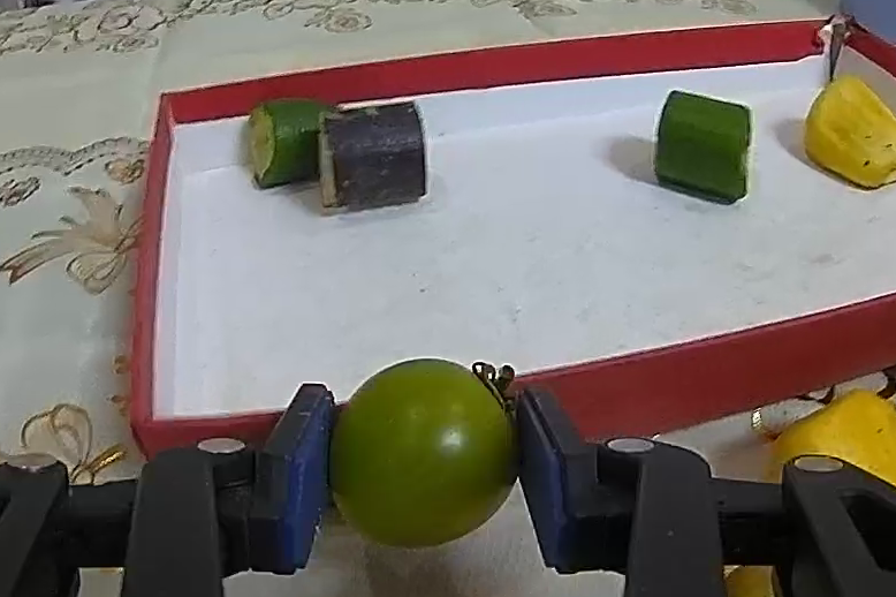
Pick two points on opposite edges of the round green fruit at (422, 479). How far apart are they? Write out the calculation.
Actual span: about 3.1 cm
Edges: (422, 360), (422, 545)
Apparent span = 545 - 360 = 185 px
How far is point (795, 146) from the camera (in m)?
0.337
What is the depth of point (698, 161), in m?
0.297
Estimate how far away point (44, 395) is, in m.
0.228
